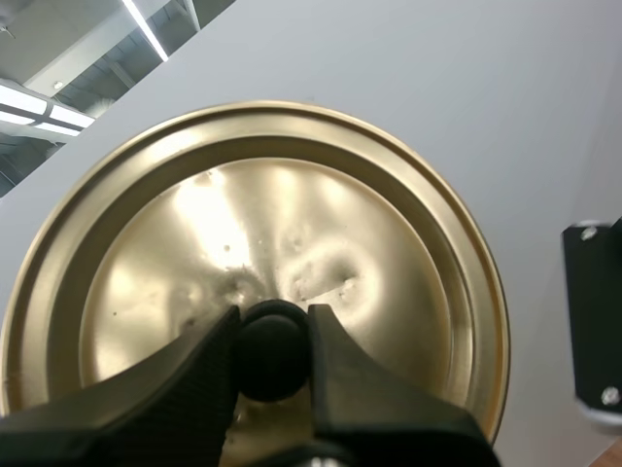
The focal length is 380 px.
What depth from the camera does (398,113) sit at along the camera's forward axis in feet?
1.379

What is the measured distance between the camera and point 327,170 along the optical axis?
16.3 centimetres

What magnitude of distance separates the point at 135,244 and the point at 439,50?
0.396 metres

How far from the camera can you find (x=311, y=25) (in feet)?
1.266

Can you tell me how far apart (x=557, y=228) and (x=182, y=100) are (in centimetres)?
47.7

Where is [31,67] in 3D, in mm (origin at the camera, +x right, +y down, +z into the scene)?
(-1473, -848, 1926)

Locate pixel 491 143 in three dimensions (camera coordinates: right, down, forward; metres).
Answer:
(0.207, -0.106, 0.448)

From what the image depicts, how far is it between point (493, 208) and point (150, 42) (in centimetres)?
218.6

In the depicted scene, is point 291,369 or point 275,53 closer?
point 291,369

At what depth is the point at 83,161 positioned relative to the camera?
0.367 metres

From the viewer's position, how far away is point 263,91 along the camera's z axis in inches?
15.31

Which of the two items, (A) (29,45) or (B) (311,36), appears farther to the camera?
(A) (29,45)

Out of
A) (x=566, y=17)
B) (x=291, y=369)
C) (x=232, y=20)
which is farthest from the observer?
(x=566, y=17)

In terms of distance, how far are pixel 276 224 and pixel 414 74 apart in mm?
334

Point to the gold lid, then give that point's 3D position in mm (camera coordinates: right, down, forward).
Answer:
(293,215), at (-10, -7, 159)

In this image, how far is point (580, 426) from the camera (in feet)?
1.829

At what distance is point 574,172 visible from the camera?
1.566 ft

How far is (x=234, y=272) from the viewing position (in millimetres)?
153
